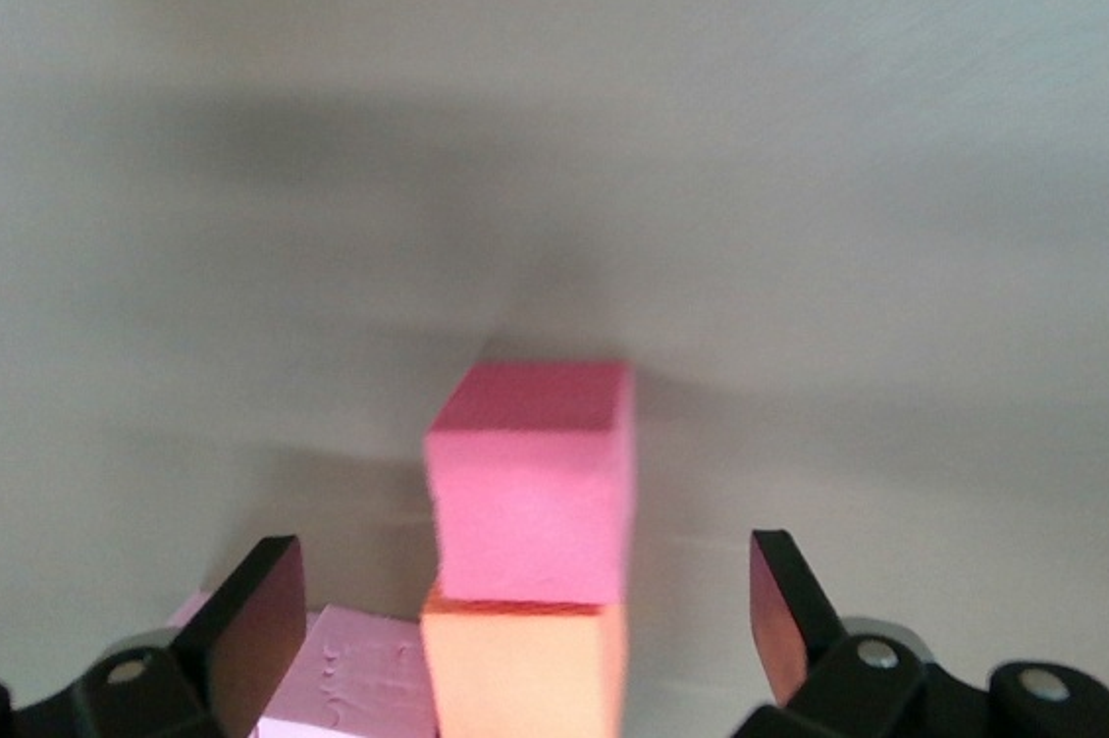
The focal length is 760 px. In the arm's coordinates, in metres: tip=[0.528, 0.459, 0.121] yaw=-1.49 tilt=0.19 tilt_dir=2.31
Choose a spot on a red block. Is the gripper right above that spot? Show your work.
Red block: at (532, 479)
Where the gripper would land: (575, 410)
Gap right in the picture ≈ -0.011 m
Gap up in the picture ≈ -0.017 m
Picture right, in the arm's axes = (cos(yaw), sin(yaw)) = (cos(-1.49), sin(-1.49)) = (0.081, -0.997)
Picture up, in the arm's axes = (-sin(yaw), cos(yaw)) = (0.997, 0.081)
Move = gap right × picture right + gap up × picture up = -0.011 × (0.081, -0.997) + (-0.017) × (0.997, 0.081) = (-0.018, 0.010) m
Goal = tip + move = (0.528, 0.459) + (-0.018, 0.010) = (0.510, 0.469) m
Distance to move = √((-0.018)² + 0.010²) = 0.021 m
Lined up (within 0.02 m)? 0.021 ≥ 0.02, so no
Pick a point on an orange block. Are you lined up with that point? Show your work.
Orange block: at (525, 672)
Where the gripper would land: (575, 410)
Gap right in the picture ≈ -0.016 m
Gap up in the picture ≈ -0.086 m
Picture right, in the arm's axes = (cos(yaw), sin(yaw)) = (cos(-1.49), sin(-1.49)) = (0.081, -0.997)
Picture up, in the arm's axes = (-sin(yaw), cos(yaw)) = (0.997, 0.081)
Move = gap right × picture right + gap up × picture up = -0.016 × (0.081, -0.997) + (-0.086) × (0.997, 0.081) = (-0.087, 0.009) m
Goal = tip + move = (0.528, 0.459) + (-0.087, 0.009) = (0.441, 0.468) m
Distance to move = √((-0.087)² + 0.009²) = 0.087 m
Lined up (within 0.02 m)? 0.087 ≥ 0.02, so no
